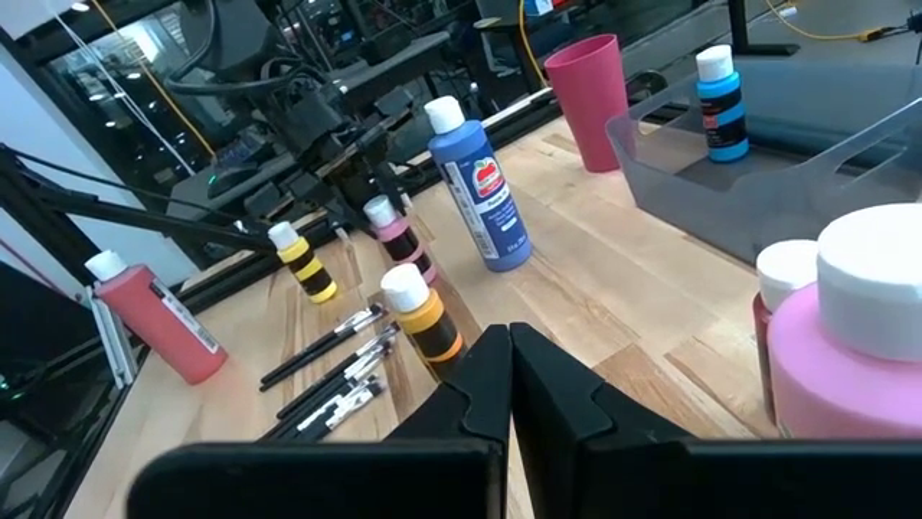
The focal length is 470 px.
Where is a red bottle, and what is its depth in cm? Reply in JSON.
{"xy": [139, 297], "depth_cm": 46.0}
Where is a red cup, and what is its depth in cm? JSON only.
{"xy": [584, 67], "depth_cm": 46.1}
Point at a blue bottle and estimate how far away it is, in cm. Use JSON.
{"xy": [458, 144], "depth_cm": 38.5}
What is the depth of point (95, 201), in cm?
59.3
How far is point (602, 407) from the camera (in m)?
0.065
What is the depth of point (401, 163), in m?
0.766
